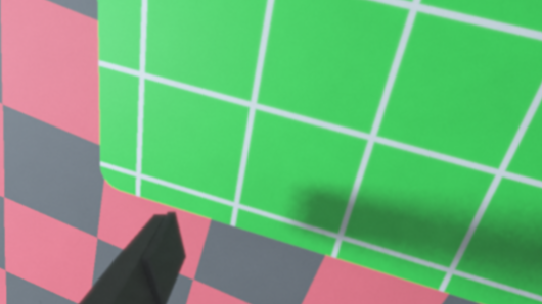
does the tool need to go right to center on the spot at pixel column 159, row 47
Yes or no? no
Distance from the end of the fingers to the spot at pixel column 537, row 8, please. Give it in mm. around 71 millimetres
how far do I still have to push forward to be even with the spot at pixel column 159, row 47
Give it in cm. around 3.0 centimetres
